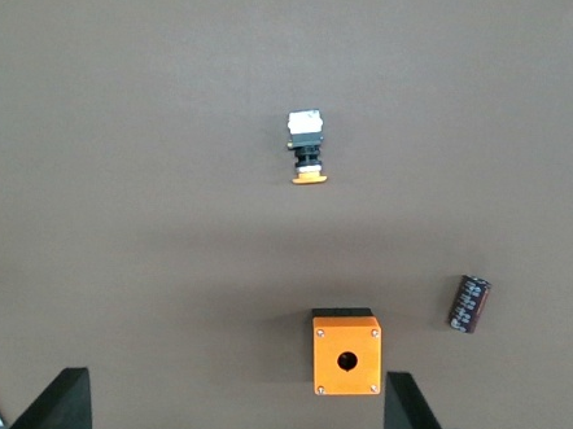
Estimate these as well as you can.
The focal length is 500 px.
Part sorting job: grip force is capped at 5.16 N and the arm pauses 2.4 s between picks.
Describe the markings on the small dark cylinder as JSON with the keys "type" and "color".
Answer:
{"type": "printed text", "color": "white"}
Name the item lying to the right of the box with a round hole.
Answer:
a dark cylinder with pale printing
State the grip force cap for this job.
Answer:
5.16 N
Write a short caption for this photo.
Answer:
Electrical parts on a plain grey surface
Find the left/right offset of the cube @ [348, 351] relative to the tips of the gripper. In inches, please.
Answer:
Right: 3.6 inches.
